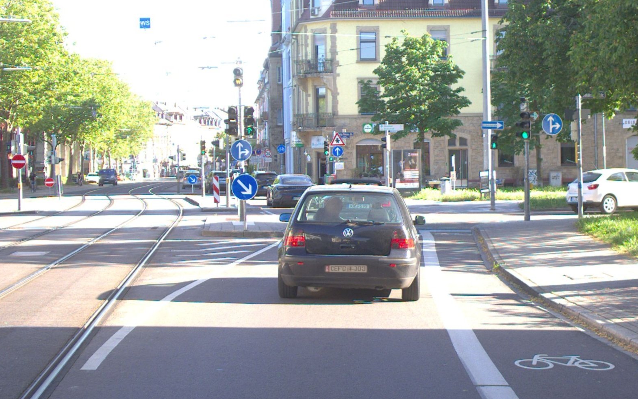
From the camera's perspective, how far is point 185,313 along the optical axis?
1514 centimetres

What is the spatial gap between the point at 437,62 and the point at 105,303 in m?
62.6

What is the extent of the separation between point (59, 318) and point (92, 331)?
1.18 m

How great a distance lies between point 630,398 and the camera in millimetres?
9745

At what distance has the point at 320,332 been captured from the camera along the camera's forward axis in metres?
13.4

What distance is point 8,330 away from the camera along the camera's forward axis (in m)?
13.4

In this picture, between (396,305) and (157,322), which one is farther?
(396,305)

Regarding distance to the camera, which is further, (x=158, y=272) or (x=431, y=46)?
(x=431, y=46)

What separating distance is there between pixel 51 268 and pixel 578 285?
8453 millimetres

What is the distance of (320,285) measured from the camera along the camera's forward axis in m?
15.8

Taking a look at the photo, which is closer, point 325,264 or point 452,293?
point 325,264

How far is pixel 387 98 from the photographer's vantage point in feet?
254

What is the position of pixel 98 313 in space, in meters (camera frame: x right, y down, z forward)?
(-2.36, 1.22, 14.93)

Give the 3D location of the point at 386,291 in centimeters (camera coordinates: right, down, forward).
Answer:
(77, 104, 1589)

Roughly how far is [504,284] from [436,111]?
57117mm

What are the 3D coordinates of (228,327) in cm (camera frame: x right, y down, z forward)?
(-89, 124, 1369)

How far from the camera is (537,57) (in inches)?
1377

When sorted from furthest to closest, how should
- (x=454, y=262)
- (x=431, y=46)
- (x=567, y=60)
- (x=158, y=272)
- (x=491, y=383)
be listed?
(x=431, y=46), (x=567, y=60), (x=454, y=262), (x=158, y=272), (x=491, y=383)

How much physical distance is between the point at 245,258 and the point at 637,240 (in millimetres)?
7197

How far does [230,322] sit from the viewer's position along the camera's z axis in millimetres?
14234

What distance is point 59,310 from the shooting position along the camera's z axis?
50.2 ft

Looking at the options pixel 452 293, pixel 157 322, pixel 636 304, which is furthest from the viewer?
pixel 452 293

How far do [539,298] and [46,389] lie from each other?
9264mm
